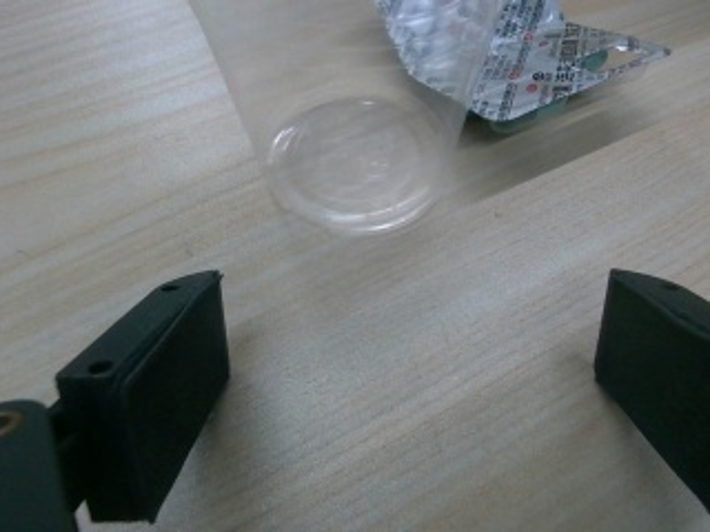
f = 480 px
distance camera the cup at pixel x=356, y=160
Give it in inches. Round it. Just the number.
5

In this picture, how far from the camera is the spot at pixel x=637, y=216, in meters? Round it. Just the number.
0.12

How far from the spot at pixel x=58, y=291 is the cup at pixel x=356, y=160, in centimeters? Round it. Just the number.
8

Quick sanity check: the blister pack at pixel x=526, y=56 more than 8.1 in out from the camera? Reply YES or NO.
NO

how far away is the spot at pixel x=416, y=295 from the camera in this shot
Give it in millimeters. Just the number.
111

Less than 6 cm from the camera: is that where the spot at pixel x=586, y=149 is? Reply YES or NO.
NO

